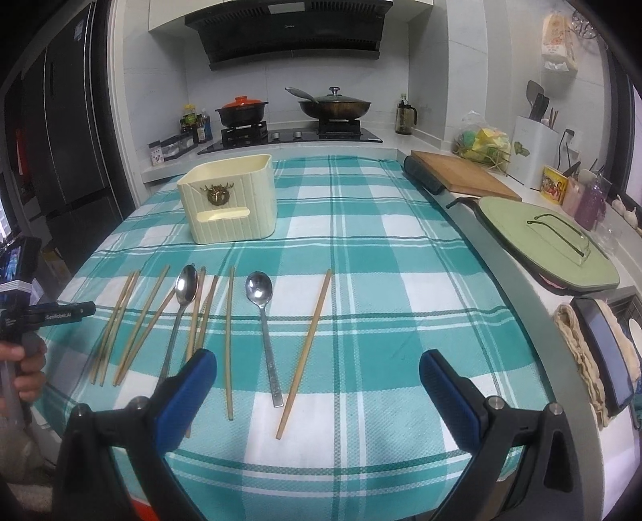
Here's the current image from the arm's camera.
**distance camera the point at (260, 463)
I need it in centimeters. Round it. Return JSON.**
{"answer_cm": 16}

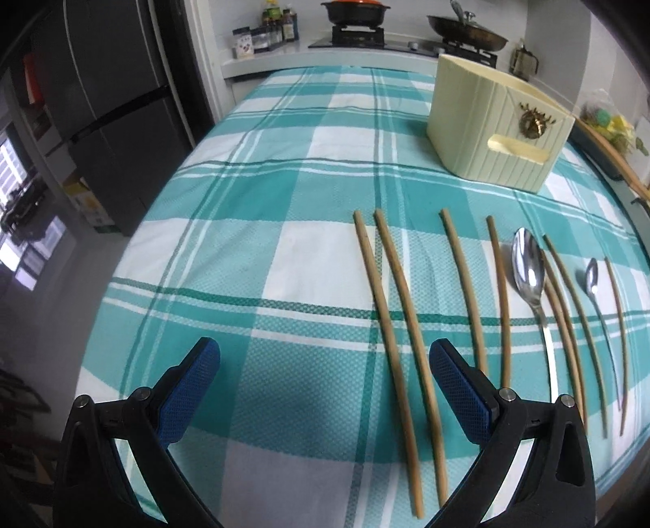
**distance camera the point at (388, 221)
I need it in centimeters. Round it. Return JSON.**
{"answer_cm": 20}

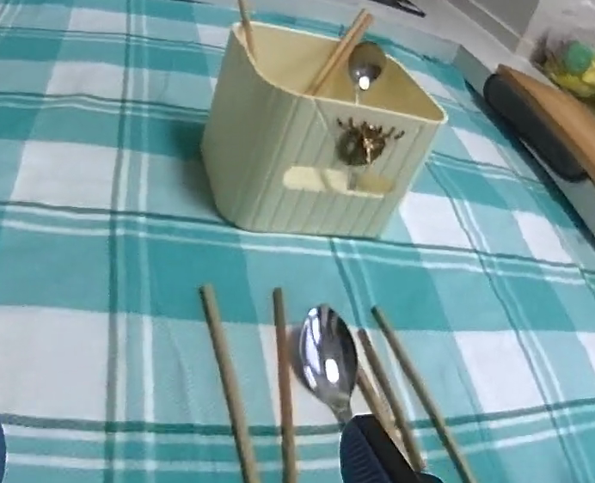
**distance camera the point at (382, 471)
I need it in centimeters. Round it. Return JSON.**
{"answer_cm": 10}

